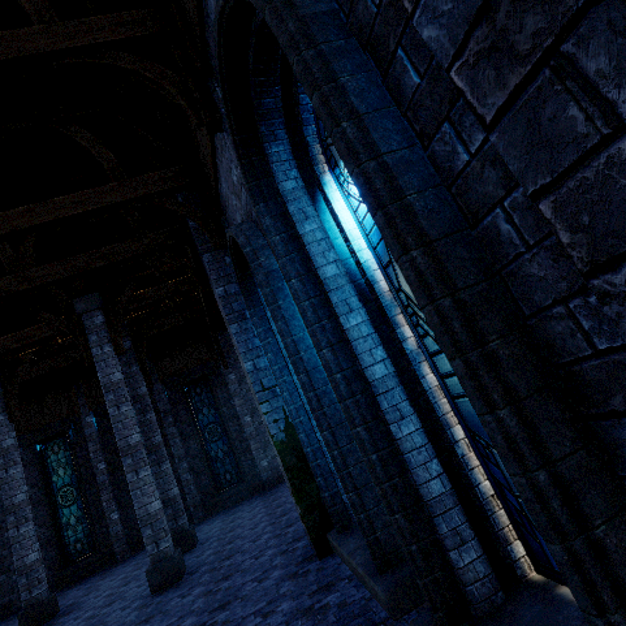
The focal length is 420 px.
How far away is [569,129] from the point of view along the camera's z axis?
3.25ft

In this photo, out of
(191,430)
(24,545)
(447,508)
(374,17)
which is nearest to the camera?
(374,17)

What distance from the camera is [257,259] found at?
182 inches

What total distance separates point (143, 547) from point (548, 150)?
1965 cm

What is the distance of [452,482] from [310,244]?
1983 millimetres

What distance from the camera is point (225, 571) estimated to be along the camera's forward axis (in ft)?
28.7

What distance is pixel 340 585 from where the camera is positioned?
580 centimetres

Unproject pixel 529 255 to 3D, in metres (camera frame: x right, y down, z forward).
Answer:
(0.69, -0.19, 1.34)

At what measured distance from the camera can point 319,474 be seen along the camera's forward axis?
576cm

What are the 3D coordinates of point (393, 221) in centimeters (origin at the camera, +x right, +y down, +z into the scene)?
(30, -34, 153)

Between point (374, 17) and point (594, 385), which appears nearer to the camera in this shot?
point (594, 385)

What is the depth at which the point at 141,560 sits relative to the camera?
14.6 m

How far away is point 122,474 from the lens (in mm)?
17274

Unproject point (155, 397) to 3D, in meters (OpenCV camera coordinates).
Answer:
(-6.89, 3.62, 18.29)

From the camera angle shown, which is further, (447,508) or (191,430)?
(191,430)

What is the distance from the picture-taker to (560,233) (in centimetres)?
113

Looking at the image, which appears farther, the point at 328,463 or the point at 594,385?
the point at 328,463

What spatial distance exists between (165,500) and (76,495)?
681cm

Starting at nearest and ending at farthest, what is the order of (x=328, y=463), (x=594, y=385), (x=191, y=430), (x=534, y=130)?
(x=534, y=130) → (x=594, y=385) → (x=328, y=463) → (x=191, y=430)

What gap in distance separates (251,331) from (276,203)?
4.71m

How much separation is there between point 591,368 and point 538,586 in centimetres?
210

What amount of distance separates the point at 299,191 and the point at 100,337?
946 cm

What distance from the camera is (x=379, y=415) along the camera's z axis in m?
3.06
